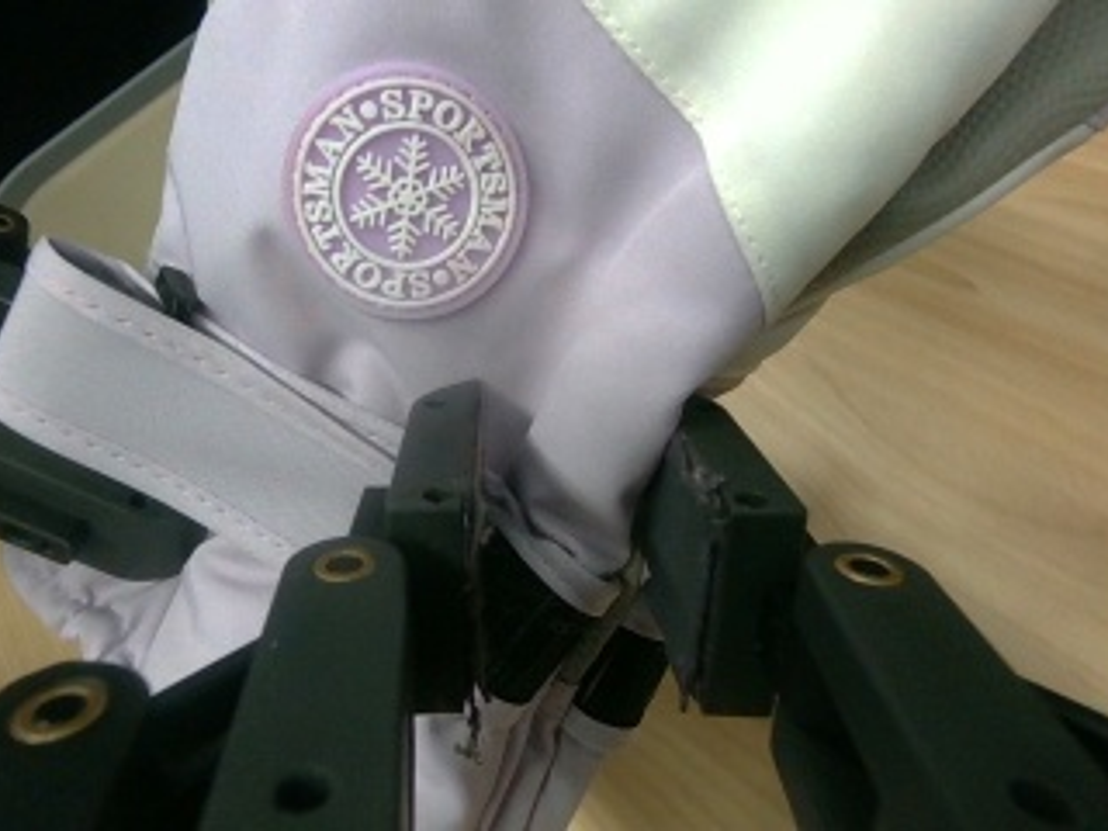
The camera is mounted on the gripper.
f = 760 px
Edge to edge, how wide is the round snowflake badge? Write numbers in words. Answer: three centimetres
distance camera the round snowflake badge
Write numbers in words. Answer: nine centimetres
